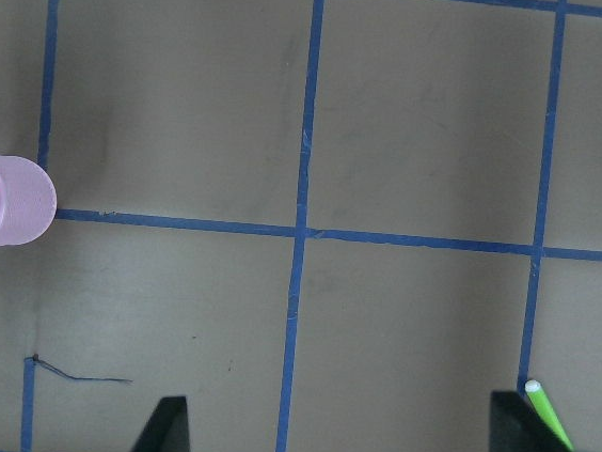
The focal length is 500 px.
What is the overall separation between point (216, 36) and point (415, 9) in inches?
7.57

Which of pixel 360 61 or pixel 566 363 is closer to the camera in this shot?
pixel 360 61

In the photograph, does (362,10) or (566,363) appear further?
(566,363)

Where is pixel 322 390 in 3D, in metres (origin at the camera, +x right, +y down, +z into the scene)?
(0.022, 0.163, 0.493)

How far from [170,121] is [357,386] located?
0.316 m

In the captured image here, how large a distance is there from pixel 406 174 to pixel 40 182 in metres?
0.337

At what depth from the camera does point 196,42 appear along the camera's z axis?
18.31 inches

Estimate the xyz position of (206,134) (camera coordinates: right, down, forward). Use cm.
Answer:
(-9.0, -8.7, 47.1)

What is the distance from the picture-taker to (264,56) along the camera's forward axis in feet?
1.541

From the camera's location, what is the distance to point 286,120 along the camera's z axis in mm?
475

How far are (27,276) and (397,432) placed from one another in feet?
1.287

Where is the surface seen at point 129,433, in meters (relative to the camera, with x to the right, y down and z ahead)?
(-0.167, 0.202, 0.484)

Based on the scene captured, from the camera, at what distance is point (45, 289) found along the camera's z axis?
470 mm

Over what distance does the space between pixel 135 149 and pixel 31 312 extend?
0.184 meters

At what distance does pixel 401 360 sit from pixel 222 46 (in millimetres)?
351

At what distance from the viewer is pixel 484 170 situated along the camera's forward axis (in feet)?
1.607

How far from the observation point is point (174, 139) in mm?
470

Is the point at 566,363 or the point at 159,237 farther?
the point at 566,363

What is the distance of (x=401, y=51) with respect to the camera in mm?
478

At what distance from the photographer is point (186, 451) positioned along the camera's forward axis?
0.470ft

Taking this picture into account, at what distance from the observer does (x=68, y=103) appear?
461mm
